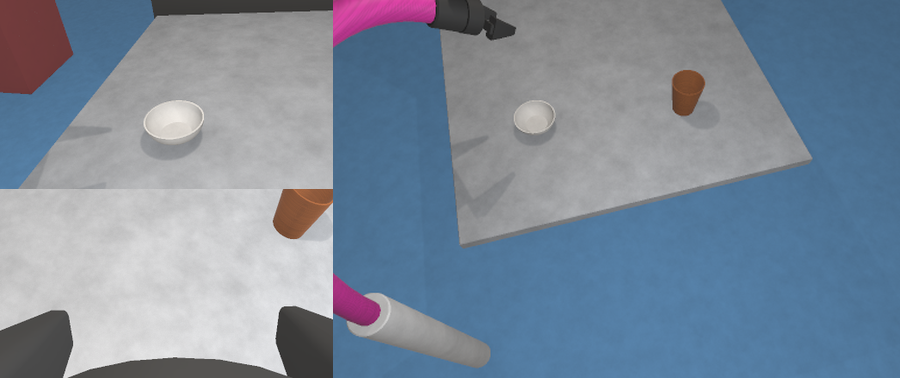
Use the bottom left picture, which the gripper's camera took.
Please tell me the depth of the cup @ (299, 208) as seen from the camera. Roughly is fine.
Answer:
In this image, the depth of the cup @ (299, 208) is roughly 0.49 m.
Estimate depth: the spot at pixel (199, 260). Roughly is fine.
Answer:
The estimated depth of the spot at pixel (199, 260) from the camera is 0.51 m.
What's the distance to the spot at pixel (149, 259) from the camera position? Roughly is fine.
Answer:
The camera is separated from the spot at pixel (149, 259) by 0.50 m.
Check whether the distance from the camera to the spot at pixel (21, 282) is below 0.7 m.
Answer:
Yes.
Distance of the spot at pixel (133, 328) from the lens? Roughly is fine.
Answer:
Looking through the camera, the spot at pixel (133, 328) is about 0.44 m away.
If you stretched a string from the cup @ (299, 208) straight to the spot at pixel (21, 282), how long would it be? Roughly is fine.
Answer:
Taking depth into account, the cup @ (299, 208) and the spot at pixel (21, 282) are 0.42 m apart.
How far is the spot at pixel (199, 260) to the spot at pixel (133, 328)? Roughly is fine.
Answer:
As the crow flies, the spot at pixel (199, 260) to the spot at pixel (133, 328) is 0.14 m.
